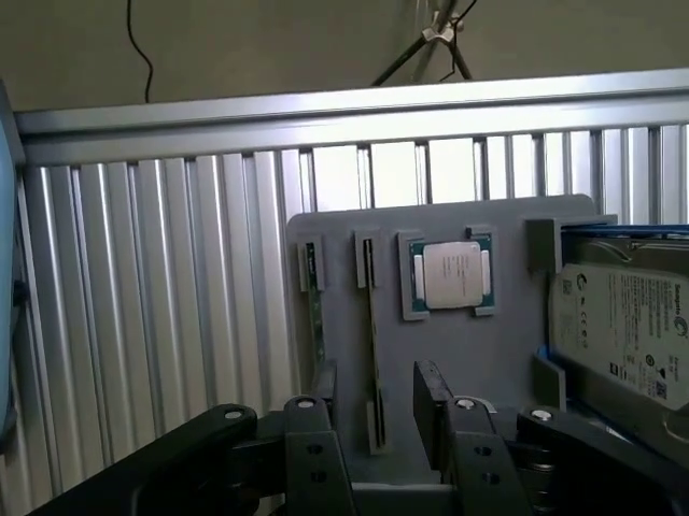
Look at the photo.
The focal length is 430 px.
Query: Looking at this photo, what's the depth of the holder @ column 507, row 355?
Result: 11 in or so.
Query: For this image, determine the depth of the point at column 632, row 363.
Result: About 8 in.
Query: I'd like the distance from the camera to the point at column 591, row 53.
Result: 43 in, roughly.
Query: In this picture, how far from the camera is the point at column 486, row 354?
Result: About 11 in from the camera.
